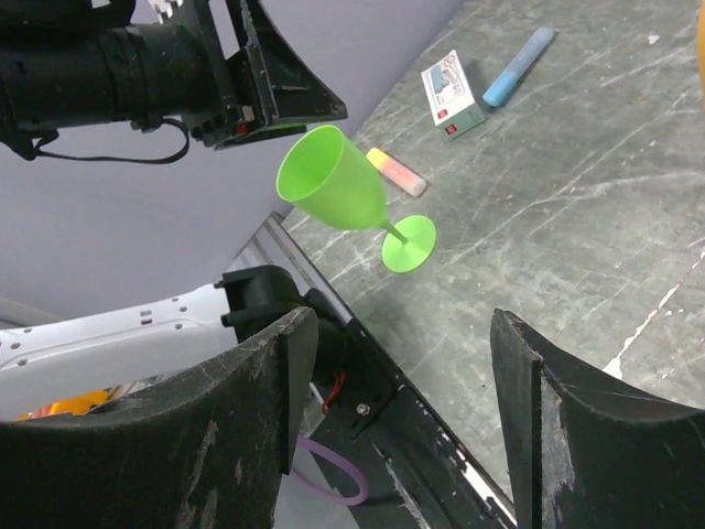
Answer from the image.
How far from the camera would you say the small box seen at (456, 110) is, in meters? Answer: Roughly 0.57 m from the viewpoint.
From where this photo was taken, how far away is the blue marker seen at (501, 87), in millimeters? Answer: The blue marker seen at (501, 87) sits about 566 mm away.
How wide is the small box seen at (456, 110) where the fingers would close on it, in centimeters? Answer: Around 5 cm across.
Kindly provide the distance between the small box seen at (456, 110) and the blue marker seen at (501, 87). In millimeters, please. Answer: roughly 61 mm
